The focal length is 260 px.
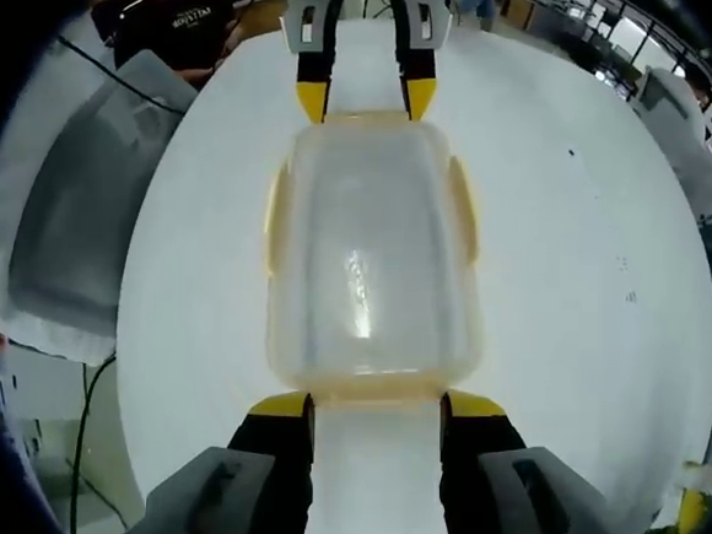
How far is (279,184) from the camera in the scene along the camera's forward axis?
235 mm

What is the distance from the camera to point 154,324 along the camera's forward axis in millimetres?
196

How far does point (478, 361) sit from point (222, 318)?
207 millimetres

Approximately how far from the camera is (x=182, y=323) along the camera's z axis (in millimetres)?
196

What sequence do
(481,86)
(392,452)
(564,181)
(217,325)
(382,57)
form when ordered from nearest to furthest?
1. (392,452)
2. (217,325)
3. (564,181)
4. (481,86)
5. (382,57)

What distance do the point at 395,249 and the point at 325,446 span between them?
0.16m

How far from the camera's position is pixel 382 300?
182 millimetres

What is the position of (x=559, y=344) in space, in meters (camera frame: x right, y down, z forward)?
(0.176, 0.066, 0.168)

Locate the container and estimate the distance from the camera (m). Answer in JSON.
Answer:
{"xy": [367, 264], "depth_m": 0.192}

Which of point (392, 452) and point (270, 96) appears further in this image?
point (270, 96)

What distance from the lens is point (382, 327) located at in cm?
17.5

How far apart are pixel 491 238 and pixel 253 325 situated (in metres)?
0.21

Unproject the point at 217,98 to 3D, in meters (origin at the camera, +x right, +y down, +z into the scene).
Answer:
(-0.228, -0.275, 0.314)

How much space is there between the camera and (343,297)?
7.25 inches

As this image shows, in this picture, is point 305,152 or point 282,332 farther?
point 305,152

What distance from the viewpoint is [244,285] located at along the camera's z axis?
0.20 m

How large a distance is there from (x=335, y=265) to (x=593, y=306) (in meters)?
0.25

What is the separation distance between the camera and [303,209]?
21.8 cm
